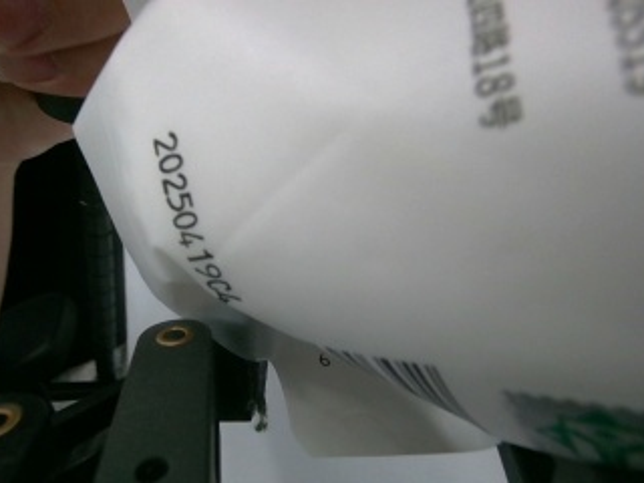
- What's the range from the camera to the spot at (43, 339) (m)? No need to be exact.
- It's 0.28 metres away.
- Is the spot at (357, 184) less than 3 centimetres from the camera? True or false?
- false
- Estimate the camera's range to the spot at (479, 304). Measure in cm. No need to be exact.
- That's 5 centimetres.
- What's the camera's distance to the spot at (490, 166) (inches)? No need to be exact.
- It's 2 inches away.
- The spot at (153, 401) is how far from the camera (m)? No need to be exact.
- Maybe 0.07 metres.
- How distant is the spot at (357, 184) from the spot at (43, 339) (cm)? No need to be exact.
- Looks like 30 centimetres.
